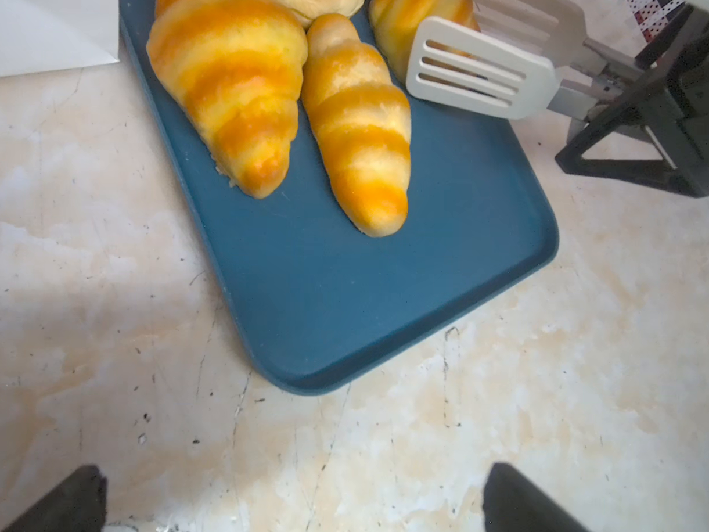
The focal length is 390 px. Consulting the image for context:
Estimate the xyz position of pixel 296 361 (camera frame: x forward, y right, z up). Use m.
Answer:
(0.197, -0.030, -0.046)

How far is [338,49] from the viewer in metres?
0.226

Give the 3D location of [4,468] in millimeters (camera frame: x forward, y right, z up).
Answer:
(126, -129, -70)

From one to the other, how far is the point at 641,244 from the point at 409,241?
284mm

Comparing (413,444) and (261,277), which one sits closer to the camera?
(261,277)

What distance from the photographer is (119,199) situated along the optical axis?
174mm

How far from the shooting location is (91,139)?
17.4cm

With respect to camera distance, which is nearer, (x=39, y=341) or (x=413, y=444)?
(x=39, y=341)

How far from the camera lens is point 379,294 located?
9.28 inches

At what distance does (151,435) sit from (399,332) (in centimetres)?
14.1

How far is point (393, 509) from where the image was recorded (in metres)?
0.206

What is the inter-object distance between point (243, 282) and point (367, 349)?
0.077m

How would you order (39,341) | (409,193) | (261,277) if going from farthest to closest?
(409,193) → (261,277) → (39,341)

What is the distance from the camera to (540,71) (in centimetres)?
24.8

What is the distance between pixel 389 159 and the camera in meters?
0.222

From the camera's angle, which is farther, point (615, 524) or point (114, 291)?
point (615, 524)

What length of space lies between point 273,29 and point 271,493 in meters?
0.203

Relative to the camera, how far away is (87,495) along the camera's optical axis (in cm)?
8.6

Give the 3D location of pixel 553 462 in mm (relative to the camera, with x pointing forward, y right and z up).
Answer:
(276, 125, -118)

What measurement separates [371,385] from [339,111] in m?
0.144

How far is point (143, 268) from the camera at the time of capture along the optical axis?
17.1 centimetres

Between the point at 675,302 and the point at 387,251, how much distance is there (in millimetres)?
331

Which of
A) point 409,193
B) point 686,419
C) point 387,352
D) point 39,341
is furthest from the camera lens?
point 686,419
